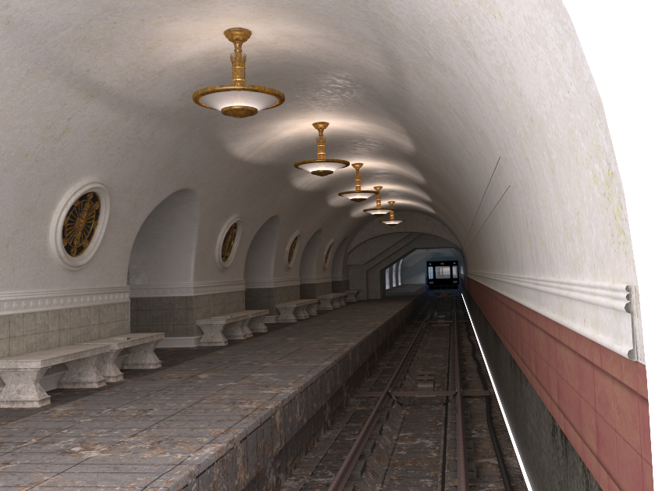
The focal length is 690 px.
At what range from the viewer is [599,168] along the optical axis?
2.57 m

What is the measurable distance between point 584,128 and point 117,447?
4422 millimetres

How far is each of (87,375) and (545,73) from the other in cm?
734

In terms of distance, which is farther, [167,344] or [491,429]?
[167,344]

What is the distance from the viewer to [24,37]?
249 inches

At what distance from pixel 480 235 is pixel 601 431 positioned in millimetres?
9615

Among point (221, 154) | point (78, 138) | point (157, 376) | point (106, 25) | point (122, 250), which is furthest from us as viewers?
point (221, 154)

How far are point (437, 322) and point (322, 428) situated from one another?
2147cm

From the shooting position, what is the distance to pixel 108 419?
21.9 feet

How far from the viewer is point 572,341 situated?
3706mm

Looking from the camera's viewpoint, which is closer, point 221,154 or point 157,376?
point 157,376

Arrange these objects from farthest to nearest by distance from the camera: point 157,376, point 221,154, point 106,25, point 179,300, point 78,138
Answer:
point 179,300, point 221,154, point 157,376, point 78,138, point 106,25

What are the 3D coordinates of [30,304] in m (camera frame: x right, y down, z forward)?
(-3.51, 0.69, 8.34)

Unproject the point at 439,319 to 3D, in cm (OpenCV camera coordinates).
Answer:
(501, 332, 3097)

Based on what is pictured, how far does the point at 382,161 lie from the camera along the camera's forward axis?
54.4 ft

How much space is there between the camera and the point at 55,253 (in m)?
8.74

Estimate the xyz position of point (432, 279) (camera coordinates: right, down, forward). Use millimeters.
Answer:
(6368, 2087, 41968)

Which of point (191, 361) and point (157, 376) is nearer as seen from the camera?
point (157, 376)

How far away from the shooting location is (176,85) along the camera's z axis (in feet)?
28.8

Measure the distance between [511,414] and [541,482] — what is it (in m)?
3.32

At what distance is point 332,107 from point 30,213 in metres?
4.99

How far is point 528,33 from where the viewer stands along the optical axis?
9.80 feet

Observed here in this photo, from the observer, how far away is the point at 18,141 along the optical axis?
24.2ft
